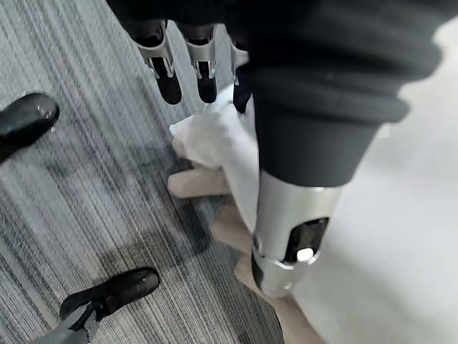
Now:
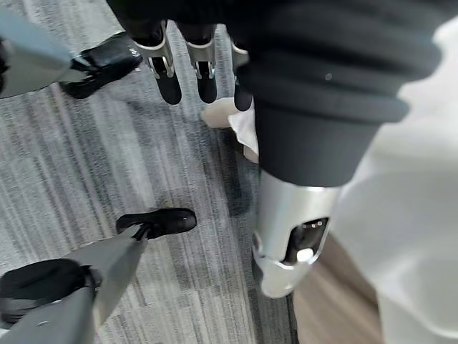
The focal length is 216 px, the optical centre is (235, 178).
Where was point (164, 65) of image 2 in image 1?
on the gripper
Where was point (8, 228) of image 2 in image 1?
out of view
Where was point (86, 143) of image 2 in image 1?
[4, 224]
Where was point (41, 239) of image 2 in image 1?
out of view
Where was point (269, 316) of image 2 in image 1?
out of view
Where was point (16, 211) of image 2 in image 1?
out of view
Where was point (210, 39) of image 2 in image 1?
on the gripper
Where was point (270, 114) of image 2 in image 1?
on the gripper
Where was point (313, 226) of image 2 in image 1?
on the gripper
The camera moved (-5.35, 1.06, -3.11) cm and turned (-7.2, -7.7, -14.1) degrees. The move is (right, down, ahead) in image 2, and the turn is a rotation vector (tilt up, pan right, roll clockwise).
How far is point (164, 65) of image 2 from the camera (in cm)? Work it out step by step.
In image 1: it moves with the camera, so can't triangulate
Estimated depth ≈ 15.1 cm
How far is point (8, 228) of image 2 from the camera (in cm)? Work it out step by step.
In image 1: out of view, so can't triangulate
Estimated depth ≈ 59.6 cm
